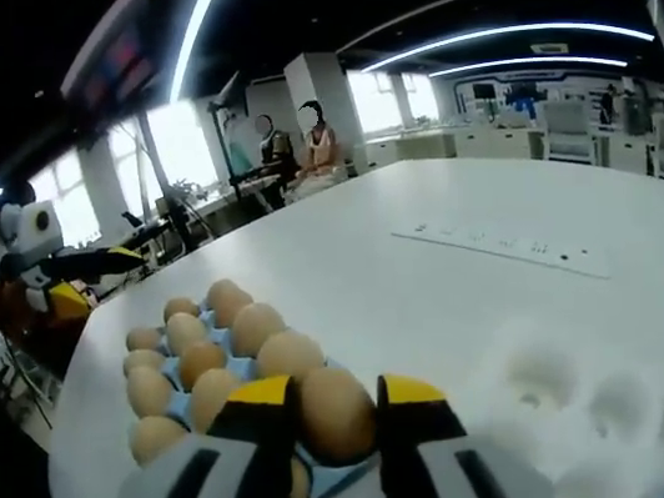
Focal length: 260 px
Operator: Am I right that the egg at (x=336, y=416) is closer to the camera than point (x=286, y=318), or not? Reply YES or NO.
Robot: YES
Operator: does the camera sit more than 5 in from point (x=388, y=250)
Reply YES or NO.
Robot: YES
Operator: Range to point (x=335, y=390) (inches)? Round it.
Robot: Maybe 4 in.
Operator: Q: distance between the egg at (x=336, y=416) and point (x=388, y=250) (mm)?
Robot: Looks like 248 mm.
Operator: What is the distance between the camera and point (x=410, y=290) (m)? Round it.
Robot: Point (x=410, y=290) sits about 0.24 m away.
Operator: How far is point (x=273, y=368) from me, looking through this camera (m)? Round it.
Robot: 0.13 m or so.
